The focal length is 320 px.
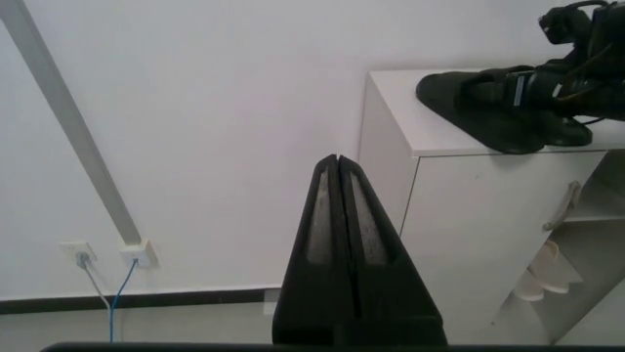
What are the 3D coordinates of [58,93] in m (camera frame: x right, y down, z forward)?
(-0.490, -0.170, 0.615)

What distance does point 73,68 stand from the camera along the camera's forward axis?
598 millimetres

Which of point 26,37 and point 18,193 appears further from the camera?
point 18,193

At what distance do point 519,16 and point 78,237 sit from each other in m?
1.16

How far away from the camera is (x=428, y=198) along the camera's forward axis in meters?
0.45

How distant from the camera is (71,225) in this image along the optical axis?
84.0 centimetres

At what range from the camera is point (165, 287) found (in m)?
1.04

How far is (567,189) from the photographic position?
0.47m

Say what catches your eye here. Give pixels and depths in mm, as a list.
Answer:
- metal handle (564, 203): 488 mm

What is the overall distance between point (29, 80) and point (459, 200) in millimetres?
787

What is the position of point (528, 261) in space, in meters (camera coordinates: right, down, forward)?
(0.401, 0.147, 0.586)

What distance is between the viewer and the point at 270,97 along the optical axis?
2.152ft

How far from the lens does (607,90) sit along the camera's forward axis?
325 millimetres

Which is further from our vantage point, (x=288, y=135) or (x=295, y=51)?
(x=288, y=135)

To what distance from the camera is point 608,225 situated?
69.7 cm

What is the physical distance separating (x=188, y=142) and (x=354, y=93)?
0.38 meters

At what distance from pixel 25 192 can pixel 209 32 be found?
613 millimetres

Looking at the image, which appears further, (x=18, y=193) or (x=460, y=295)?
(x=18, y=193)
